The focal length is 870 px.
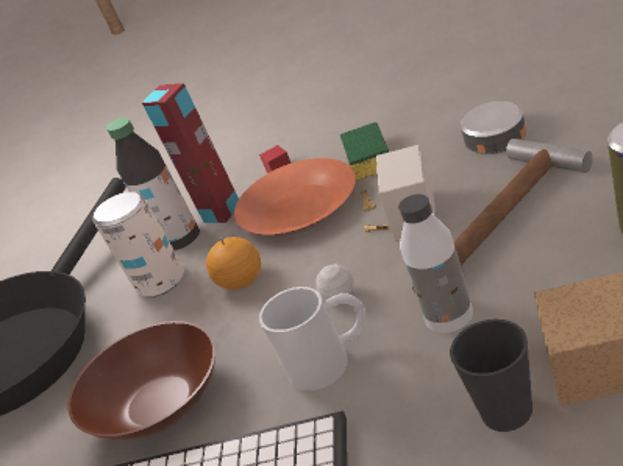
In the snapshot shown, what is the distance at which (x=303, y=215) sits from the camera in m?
1.16

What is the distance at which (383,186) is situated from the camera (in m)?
1.02

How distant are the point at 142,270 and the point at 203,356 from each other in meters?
0.18

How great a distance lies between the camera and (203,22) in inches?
74.35

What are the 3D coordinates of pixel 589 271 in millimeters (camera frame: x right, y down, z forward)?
(295, 41, 896)

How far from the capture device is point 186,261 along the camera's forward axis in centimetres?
117.2

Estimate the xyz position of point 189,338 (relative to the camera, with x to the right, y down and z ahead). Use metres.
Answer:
(-0.134, 0.119, 0.986)

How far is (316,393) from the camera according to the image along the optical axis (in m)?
0.89

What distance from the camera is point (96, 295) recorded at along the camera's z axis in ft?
3.86

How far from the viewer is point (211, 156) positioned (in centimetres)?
118.9

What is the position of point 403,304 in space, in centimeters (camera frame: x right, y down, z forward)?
(10.2, 8.0, 95.6)

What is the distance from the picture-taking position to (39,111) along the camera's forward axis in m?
1.77

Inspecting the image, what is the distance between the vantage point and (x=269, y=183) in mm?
1232
